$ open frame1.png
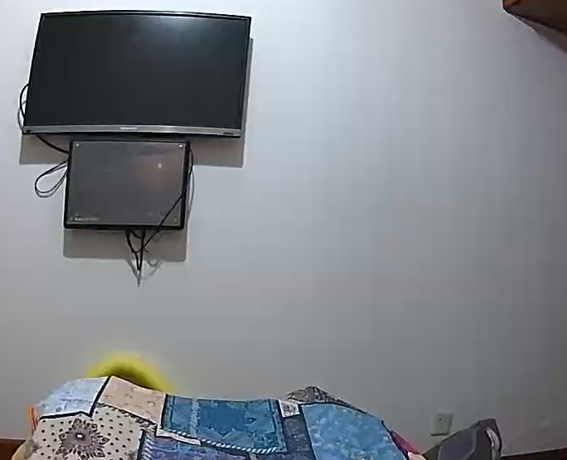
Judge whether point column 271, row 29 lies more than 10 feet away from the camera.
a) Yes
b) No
b
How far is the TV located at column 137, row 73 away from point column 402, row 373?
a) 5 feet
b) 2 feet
a
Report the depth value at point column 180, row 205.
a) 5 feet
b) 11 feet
a
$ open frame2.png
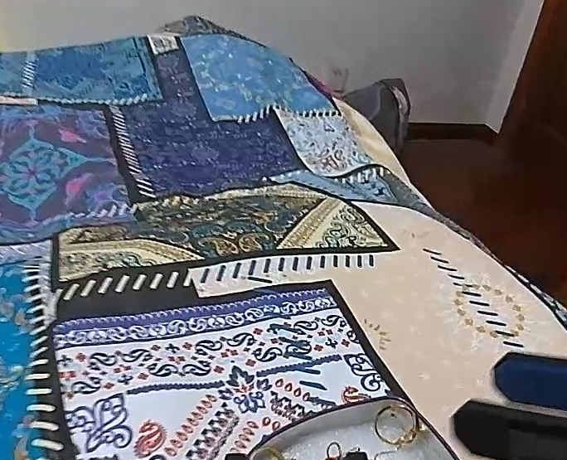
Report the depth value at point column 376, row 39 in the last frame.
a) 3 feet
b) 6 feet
b
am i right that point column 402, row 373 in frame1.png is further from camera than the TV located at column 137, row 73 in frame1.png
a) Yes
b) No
a
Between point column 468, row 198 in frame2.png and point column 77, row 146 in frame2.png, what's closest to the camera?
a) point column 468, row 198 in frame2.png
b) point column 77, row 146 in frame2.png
b
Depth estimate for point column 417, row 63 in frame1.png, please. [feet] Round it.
6 feet
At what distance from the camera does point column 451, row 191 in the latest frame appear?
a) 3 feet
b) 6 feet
b
